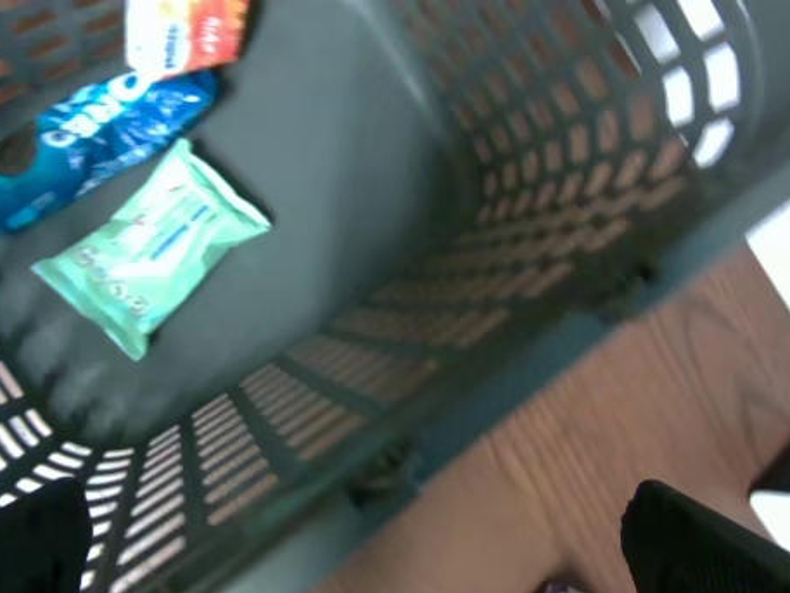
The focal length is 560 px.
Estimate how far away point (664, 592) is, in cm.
8.5
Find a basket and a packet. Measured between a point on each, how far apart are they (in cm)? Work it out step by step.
Basket: pixel (509, 156), depth: about 40.7 cm
Packet: pixel (128, 274), depth: about 34.9 cm
Gap across the image: about 26.8 cm
Depth gap = 40.7 - 34.9 = 5.8 cm
Distance = sqrt(gap across the image^2 + depth gap^2) = sqrt(26.8^2 + 5.8^2) = 27.4 cm
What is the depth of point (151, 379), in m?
0.377
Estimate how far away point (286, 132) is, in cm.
41.1
